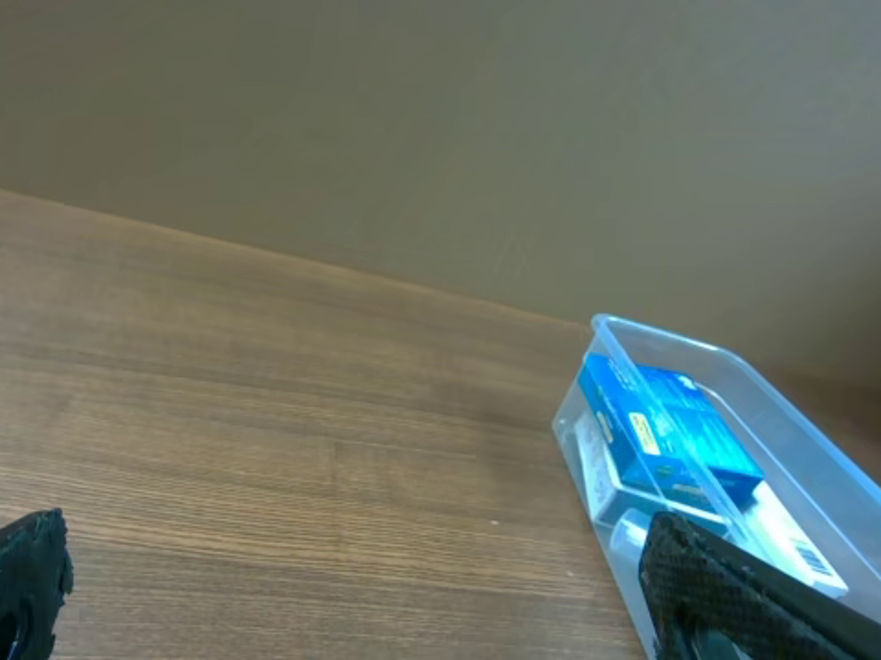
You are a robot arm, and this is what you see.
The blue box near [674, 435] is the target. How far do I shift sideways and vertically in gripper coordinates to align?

Go 19.4 centimeters right and 14.6 centimeters down.

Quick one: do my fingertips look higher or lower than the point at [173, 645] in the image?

In the image, the fingertips appear higher than the point at [173, 645].

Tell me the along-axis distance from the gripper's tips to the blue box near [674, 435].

Around 23.0 centimeters forward.

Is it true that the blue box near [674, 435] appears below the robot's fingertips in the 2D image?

No.

